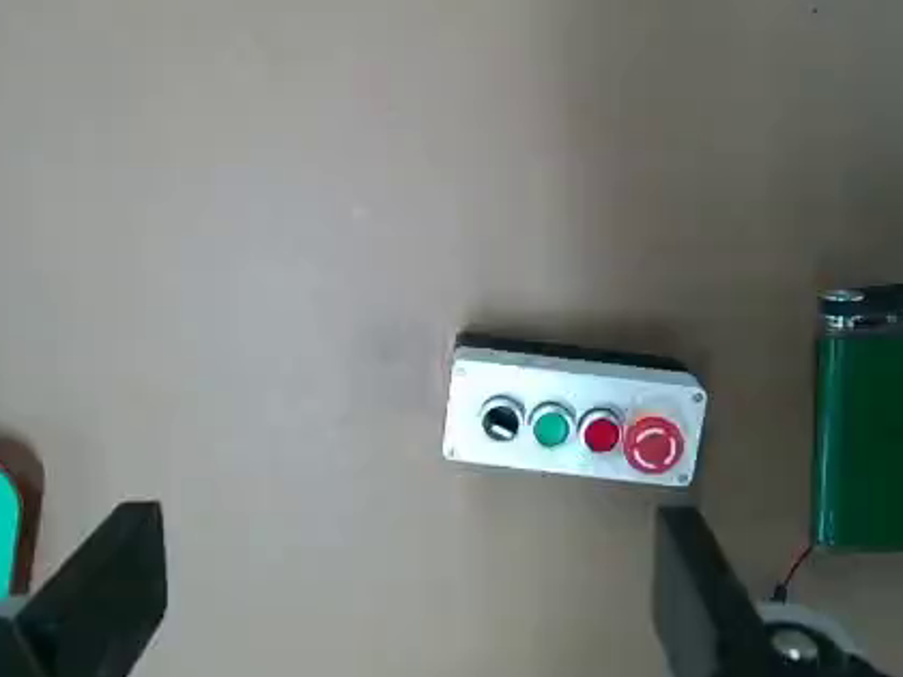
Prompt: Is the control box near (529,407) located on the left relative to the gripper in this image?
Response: no

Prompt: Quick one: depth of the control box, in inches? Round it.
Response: 22 in

